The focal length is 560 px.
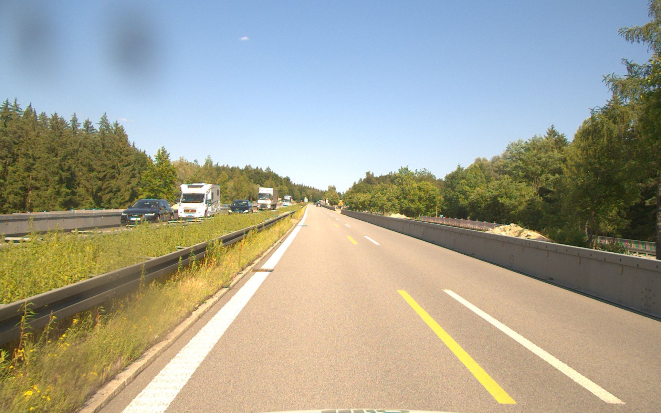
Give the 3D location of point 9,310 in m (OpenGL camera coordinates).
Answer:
(-2.41, -0.75, -4.10)

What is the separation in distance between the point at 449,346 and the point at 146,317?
11.3 feet

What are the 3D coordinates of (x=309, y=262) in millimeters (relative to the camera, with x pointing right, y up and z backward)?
(-711, -1539, -15018)

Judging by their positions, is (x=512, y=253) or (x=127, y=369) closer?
(x=127, y=369)

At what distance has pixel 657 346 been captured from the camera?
6.19 meters

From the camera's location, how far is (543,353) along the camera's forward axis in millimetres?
5809

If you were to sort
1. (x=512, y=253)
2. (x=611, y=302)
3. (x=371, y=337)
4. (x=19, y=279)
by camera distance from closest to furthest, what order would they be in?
(x=19, y=279) → (x=371, y=337) → (x=611, y=302) → (x=512, y=253)

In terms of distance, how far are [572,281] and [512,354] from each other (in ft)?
19.0

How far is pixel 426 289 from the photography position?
10.3 metres

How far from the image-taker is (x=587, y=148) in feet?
77.8

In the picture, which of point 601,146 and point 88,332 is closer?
point 88,332

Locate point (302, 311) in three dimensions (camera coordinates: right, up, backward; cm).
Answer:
(-49, -150, -806)

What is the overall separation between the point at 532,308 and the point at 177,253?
5.55 m

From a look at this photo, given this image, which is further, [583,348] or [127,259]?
[127,259]

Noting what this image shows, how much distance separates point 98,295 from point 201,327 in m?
1.47

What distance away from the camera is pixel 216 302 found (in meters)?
8.61

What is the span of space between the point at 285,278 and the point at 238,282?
3.66 ft

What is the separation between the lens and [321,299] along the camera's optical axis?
9.09 m

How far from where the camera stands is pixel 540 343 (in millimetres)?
6232

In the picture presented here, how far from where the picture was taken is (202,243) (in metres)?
11.3

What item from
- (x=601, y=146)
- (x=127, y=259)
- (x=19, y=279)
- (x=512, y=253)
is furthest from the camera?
(x=601, y=146)

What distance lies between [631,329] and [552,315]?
1.18m

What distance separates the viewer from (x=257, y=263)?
47.1 ft
